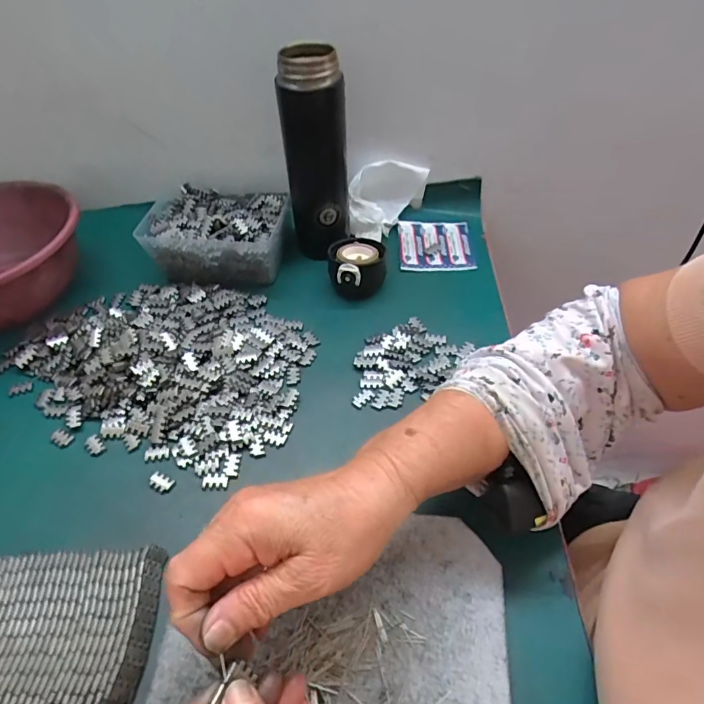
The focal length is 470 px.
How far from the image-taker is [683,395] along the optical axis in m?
0.29

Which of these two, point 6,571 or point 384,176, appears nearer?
point 6,571

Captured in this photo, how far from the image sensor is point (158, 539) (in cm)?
34.7

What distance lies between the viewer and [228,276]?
525 mm

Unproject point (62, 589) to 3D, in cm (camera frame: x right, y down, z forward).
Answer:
(-19.0, 15.5, 30.5)

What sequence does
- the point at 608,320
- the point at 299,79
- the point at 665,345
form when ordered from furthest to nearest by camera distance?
the point at 299,79 > the point at 608,320 > the point at 665,345

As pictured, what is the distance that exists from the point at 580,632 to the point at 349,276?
0.34 metres

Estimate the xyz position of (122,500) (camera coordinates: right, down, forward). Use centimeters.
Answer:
(-18.1, 11.7, 36.8)

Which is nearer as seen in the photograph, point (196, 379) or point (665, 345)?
point (665, 345)

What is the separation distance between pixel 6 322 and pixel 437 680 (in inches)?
19.41

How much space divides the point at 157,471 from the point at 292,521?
7.90 inches

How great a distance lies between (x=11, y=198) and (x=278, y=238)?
31.9 centimetres

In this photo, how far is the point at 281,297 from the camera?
1.686 feet

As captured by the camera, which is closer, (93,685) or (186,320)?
(93,685)

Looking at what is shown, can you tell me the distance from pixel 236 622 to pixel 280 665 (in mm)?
83

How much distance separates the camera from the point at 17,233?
555 millimetres

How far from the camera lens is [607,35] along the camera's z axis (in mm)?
277

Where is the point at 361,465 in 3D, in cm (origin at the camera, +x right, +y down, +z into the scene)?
(0.5, 6.4, 26.2)

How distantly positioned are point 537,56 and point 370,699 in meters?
0.40

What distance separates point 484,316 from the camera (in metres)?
0.49

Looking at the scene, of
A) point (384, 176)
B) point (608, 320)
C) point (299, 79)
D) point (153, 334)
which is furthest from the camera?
point (384, 176)

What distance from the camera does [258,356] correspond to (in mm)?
444

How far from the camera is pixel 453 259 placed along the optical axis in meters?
0.54
